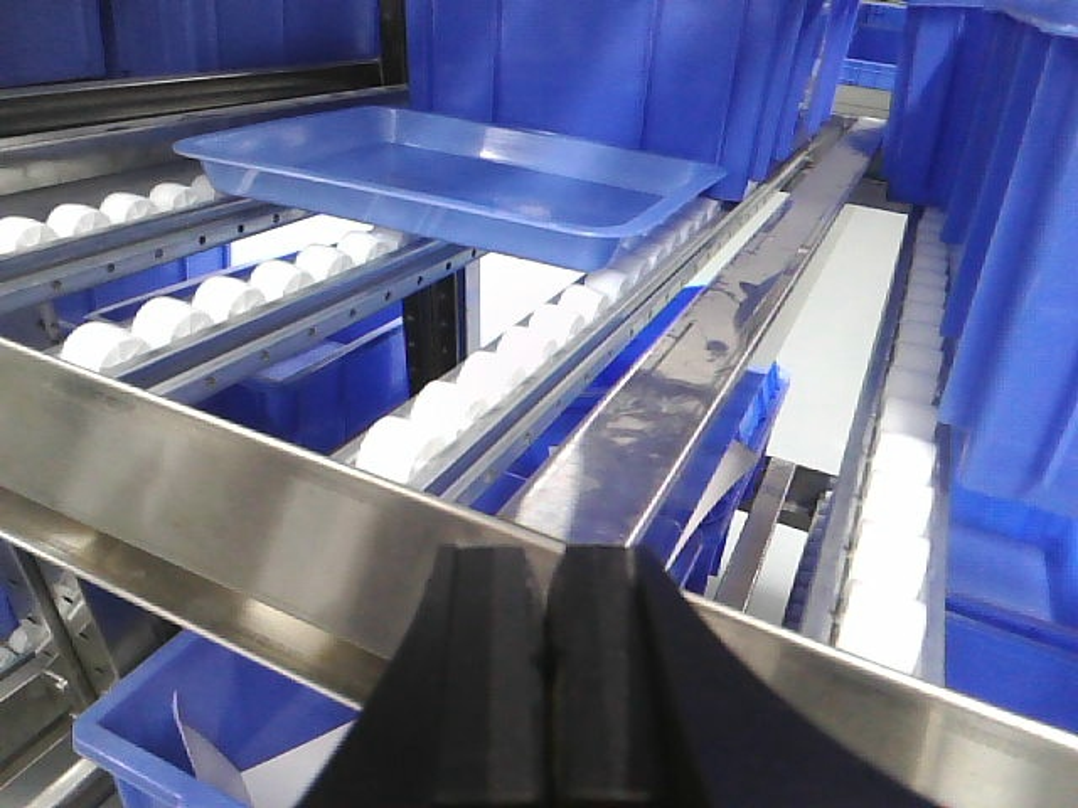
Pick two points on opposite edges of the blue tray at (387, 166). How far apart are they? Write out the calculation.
Real size ≈ 31.6 cm
Edge pixels: (211, 133), (664, 220)
Size in pixels = √((664 - 211)² + (220 - 133)²) = 461 px
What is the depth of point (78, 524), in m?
0.33
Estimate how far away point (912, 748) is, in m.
0.19
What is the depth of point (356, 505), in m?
0.25
